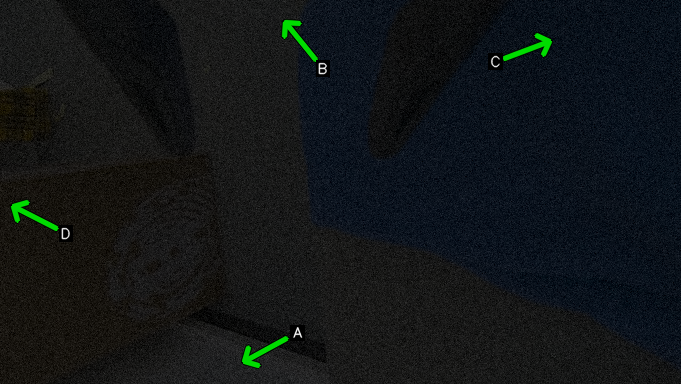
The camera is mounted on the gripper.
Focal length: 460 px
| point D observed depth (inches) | 18 |
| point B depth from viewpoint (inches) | 23 |
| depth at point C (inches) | 5 |
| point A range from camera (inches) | 25 |
